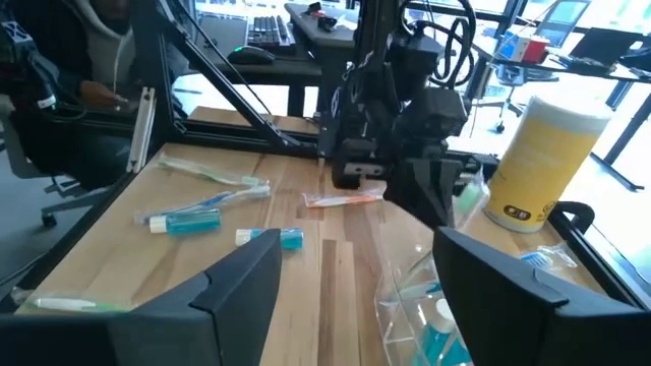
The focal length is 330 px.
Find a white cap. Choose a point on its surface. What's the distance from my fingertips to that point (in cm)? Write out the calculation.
Where the fingertips would meet: at (364, 239), depth ≈ 10.9 cm
White cap: at (441, 319), depth ≈ 29.0 cm
Ahead = object depth - fingertip depth = 29.0 - 10.9 = 18.1 cm
Right of the fingertips ≈ 8.6 cm
Down from the fingertips ≈ 10.3 cm
Distance = sqrt(ahead^2 + right^2 + down^2) = sqrt(18.1^2 + 8.6^2 + 10.3^2) = 22.5 cm
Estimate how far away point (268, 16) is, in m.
1.303
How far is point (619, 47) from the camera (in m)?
2.260
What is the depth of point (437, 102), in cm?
32.0
